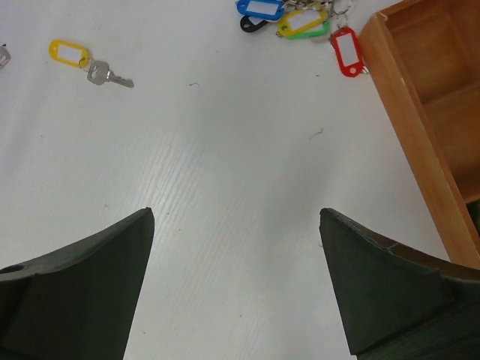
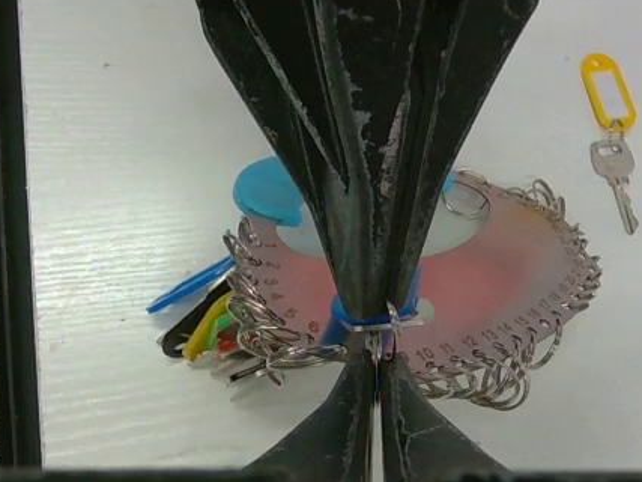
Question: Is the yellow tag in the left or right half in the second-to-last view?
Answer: left

